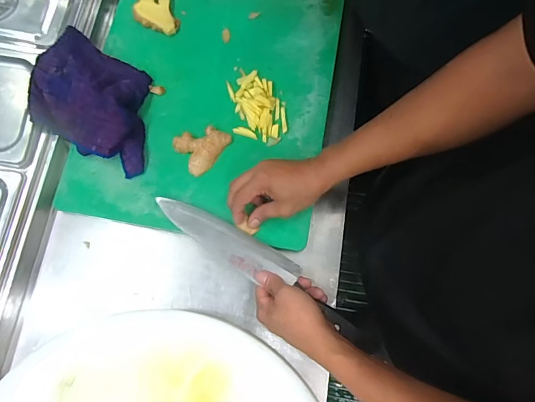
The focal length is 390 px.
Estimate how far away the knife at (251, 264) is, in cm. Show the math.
Edge pixels: (157, 205), (374, 341)
Actual size across the view ≈ 32.0 cm
Size in pixels = √((374 − 157)² + (341 − 205)²) = 256 px
Distance = focal length × actual size ÷ size in pixels = 390 × 32.0 ÷ 256 = 48.8 cm
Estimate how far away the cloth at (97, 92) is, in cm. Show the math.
Edge pixels: (31, 72), (145, 143)
Actual size across the view ≈ 18.4 cm
Size in pixels = √((145 − 31)² + (143 − 72)²) = 134 px
Distance = focal length × actual size ÷ size in pixels = 390 × 18.4 ÷ 134 = 53.6 cm
